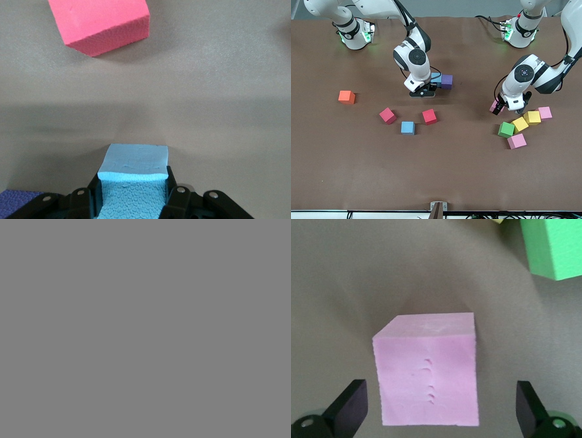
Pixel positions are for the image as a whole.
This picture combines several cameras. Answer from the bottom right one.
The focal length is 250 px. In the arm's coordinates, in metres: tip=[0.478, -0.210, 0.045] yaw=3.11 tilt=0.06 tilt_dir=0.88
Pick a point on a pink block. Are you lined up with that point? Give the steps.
Pink block: pixel (428, 369)
Spot straight below the gripper: (441, 395)
Error right in the picture ≈ -0.007 m
Error up in the picture ≈ 0.021 m
Picture right, in the arm's axes = (cos(yaw), sin(yaw)) = (cos(3.11), sin(3.11)) = (-1.000, 0.032)
Picture up, in the arm's axes = (-sin(yaw), cos(yaw)) = (-0.032, -1.000)
Move = error right × picture right + error up × picture up = -0.007 × (-1.000, 0.032) + 0.021 × (-0.032, -1.000) = (0.006, -0.021) m
Goal = tip + move = (0.478, -0.210) + (0.006, -0.021) = (0.484, -0.231) m
Length of the move = √(0.006² + (-0.021)²) = 0.022 m
Lined up (within 0.02 m)? 0.022 ≥ 0.02, so no
